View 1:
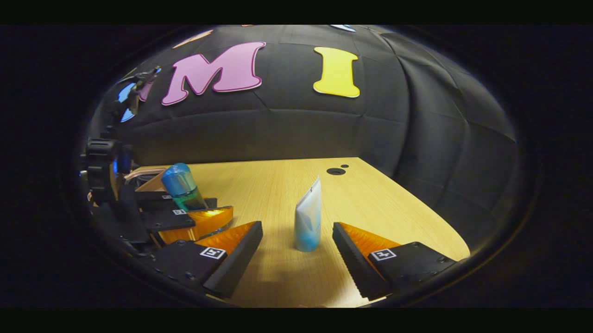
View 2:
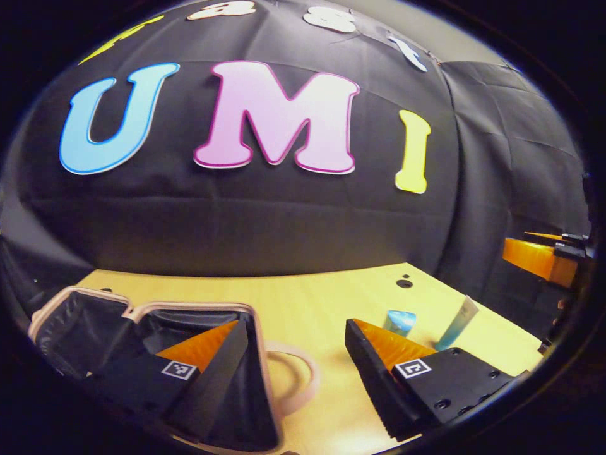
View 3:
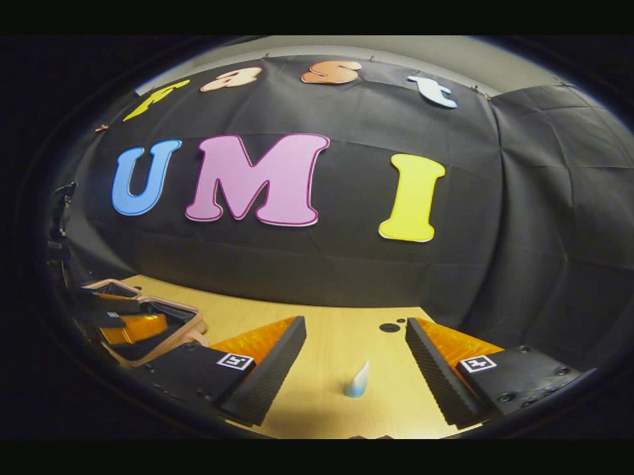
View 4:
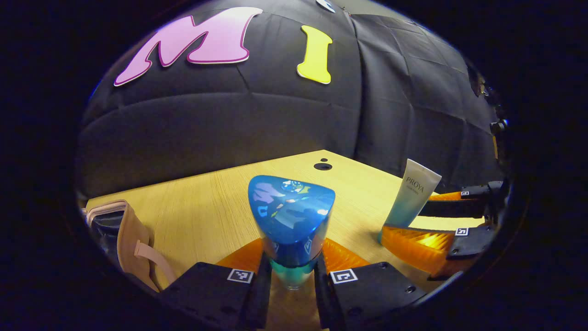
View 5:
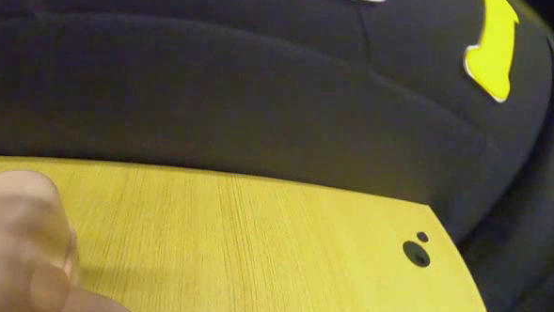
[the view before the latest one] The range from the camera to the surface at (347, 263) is 7.9 cm.
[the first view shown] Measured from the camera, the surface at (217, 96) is 31.0 cm away.
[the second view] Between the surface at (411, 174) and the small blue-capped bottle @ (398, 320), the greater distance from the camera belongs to the surface at (411, 174).
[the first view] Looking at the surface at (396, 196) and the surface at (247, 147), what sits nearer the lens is the surface at (396, 196).
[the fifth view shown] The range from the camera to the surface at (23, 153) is 33.5 cm.
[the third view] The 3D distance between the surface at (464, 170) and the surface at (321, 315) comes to 65.7 cm.
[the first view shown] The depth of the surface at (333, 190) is 31.4 cm.
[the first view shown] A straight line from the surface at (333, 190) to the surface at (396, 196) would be 17.3 cm long.
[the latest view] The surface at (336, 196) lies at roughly 50.0 cm from the camera.
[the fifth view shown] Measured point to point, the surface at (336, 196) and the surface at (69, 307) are 45.3 cm apart.
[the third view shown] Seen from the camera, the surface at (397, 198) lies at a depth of 47.6 cm.
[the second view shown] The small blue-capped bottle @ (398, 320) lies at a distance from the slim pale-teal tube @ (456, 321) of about 15.2 cm.
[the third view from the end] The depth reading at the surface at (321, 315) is 52.0 cm.
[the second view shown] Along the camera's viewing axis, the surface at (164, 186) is 34.5 cm out.
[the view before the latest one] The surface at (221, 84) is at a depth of 25.9 cm.
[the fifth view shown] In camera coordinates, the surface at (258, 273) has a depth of 31.1 cm.
